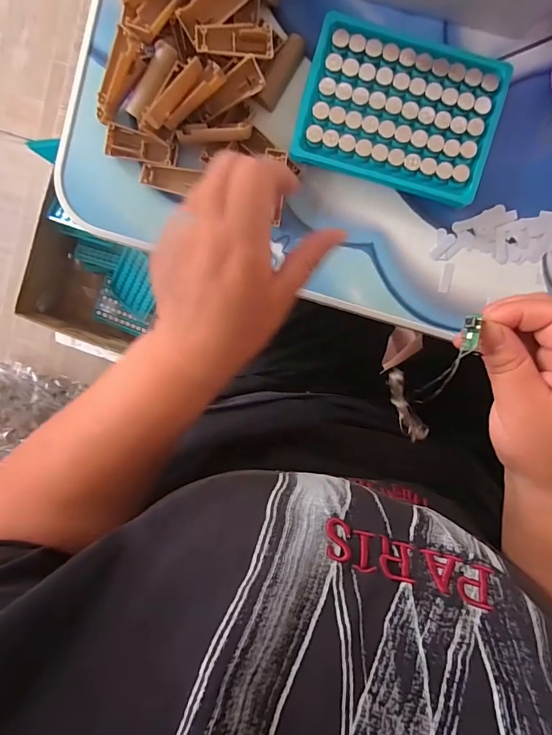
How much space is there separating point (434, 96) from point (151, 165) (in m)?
0.203

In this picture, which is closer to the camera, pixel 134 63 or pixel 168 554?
pixel 168 554

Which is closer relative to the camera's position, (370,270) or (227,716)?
(227,716)

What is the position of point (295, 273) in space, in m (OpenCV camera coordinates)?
(0.011, -0.055, 0.246)

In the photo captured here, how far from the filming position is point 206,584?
0.183m

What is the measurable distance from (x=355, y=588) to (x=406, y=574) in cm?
2.8

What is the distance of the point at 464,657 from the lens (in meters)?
0.183

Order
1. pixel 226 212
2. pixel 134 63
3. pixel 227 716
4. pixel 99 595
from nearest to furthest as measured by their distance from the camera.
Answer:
pixel 227 716, pixel 99 595, pixel 226 212, pixel 134 63

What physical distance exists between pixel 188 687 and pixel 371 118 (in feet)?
1.080

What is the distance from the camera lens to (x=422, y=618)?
0.627 feet

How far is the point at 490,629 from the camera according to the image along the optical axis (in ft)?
0.637

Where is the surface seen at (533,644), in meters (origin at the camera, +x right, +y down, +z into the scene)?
(0.114, 0.123, 0.187)

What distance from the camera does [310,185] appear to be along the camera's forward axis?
312 mm

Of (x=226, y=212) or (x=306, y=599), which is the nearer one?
(x=306, y=599)

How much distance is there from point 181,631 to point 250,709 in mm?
37

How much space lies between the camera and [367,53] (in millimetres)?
283

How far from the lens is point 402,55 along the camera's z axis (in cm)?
28.3

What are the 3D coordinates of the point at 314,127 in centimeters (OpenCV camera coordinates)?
(2.6, -16.3, 28.6)

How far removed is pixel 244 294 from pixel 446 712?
206 mm

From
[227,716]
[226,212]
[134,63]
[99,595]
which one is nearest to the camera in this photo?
[227,716]

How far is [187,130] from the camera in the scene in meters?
0.291

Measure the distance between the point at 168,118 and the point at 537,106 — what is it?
261 millimetres

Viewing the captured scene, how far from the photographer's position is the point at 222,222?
0.215m
